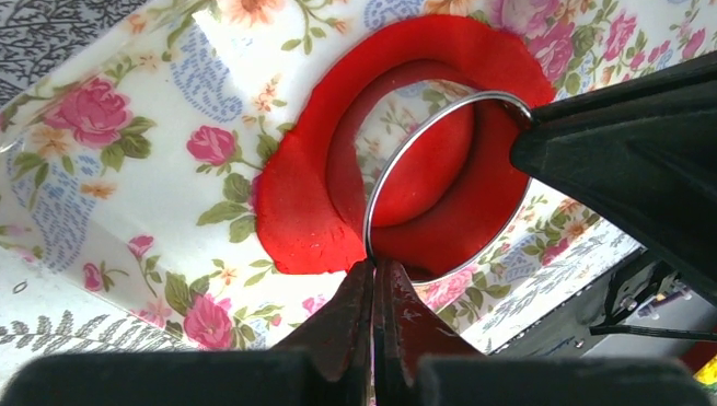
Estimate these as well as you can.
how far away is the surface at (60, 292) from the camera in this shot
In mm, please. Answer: 143
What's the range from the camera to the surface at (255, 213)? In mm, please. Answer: 157
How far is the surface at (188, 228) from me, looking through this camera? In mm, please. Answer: 147
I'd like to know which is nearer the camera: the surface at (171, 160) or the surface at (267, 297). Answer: surface at (171, 160)
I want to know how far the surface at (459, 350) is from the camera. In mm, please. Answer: 77
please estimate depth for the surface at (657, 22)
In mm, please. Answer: 204
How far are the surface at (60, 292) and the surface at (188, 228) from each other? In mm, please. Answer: 41
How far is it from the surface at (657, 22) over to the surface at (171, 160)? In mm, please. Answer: 211
